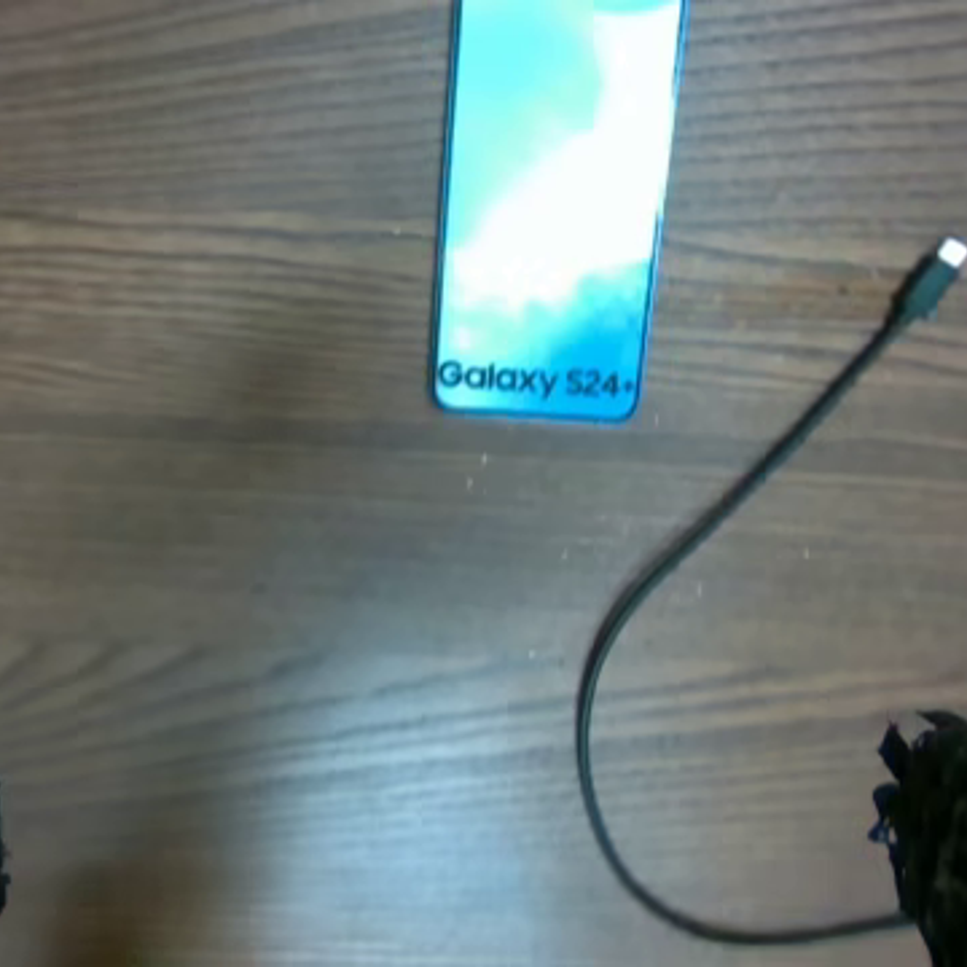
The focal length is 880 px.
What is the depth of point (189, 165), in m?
0.304
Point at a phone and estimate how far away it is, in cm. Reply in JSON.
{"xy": [562, 63], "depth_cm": 28.8}
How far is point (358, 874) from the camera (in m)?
0.369
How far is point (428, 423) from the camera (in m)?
0.324
